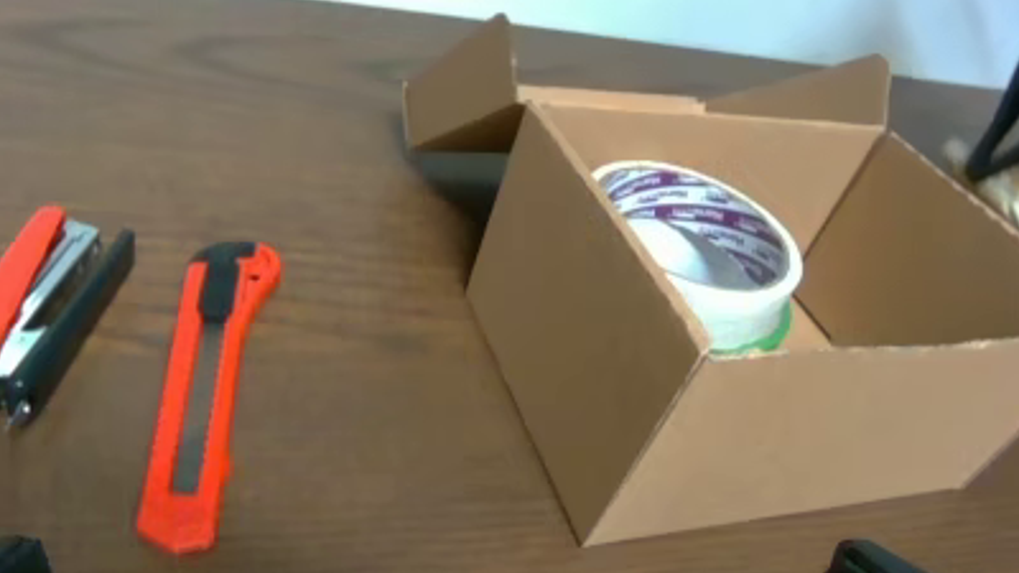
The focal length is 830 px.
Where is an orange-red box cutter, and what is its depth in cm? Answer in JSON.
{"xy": [233, 271], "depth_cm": 34.0}
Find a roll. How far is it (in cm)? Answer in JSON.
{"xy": [719, 243], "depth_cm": 34.7}
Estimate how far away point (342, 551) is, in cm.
26.5
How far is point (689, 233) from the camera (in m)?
0.352
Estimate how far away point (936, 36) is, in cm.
73.6
